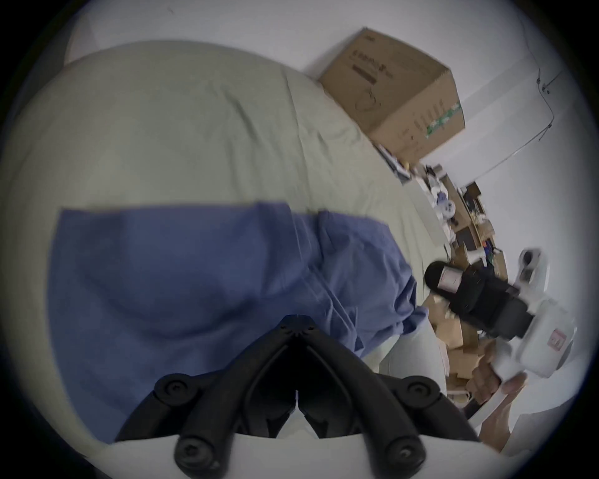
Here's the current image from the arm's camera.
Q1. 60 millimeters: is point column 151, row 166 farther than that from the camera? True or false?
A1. True

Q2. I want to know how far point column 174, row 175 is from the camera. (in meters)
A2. Depth: 0.135 meters.

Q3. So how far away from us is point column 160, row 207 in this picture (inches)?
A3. It's about 4.6 inches away.

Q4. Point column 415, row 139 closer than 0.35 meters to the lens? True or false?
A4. False

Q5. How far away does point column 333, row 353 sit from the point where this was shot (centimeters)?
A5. Looks like 6.6 centimeters.

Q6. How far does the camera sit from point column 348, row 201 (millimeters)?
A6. It's about 280 millimeters away.

